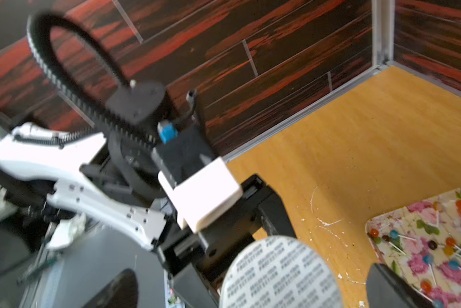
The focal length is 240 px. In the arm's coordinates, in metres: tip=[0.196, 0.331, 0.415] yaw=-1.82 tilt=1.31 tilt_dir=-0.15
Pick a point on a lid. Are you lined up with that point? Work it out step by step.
Lid: pixel (283, 301)
Spot straight below the gripper: (260, 291)
Offset right in the picture ≈ 0.009 m
Offset up in the picture ≈ -0.003 m
Picture right, in the arm's axes = (cos(yaw), sin(yaw)) = (cos(-1.82), sin(-1.82)) = (-0.247, -0.969)
Picture up, in the arm's axes = (-sin(yaw), cos(yaw)) = (0.969, -0.247)
Move = offset right · picture right + offset up · picture up = 0.009 · (-0.247, -0.969) + (-0.003) · (0.969, -0.247) = (-0.005, -0.008) m
Target = tip + move = (0.196, 0.331) + (-0.005, -0.008) = (0.191, 0.323) m
Distance to move = √((-0.005)² + (-0.008)²) = 0.009 m
Lined up (within 0.02 m)? 0.009 < 0.02, so yes
